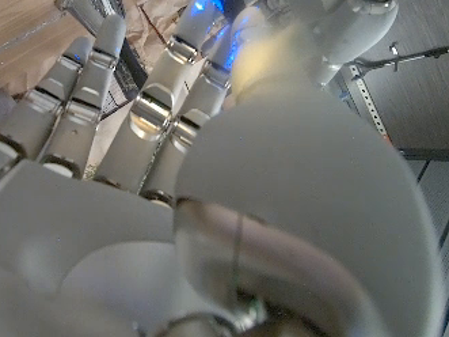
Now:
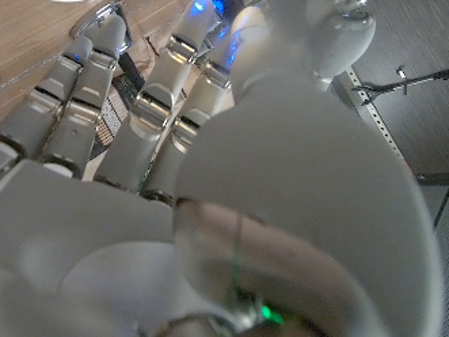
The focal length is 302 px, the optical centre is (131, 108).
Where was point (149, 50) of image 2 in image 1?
[143, 19]
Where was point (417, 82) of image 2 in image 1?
[408, 59]
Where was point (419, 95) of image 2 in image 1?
[409, 73]
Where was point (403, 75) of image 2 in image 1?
[395, 52]
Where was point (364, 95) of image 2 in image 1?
[355, 70]
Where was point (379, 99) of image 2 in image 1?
[369, 75]
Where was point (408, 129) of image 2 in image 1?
[394, 105]
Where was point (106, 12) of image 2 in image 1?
out of view
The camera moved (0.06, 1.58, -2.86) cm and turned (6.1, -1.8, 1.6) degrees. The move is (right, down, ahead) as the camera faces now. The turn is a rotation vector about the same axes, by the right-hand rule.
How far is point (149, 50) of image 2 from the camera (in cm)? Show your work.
In image 1: (143, 19)
Lens distortion: small, but non-square pixels can throw off triangulation
Depth by eye ~ 76.4 cm
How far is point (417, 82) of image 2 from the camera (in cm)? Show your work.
In image 1: (408, 59)
Lens distortion: small
With the camera's turn undone = (408, 59) rotated by (-6.1, 1.8, -1.6) degrees = (421, 83)
Shift in x = 421 - 417 = 4 px, too small to triangulate
Depth by eye ~ 167.5 cm
